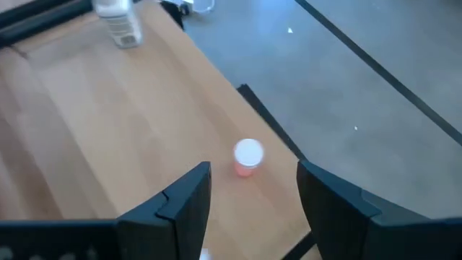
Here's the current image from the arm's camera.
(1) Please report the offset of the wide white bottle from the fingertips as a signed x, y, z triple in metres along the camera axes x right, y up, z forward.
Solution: (-0.155, 0.160, 0.166)
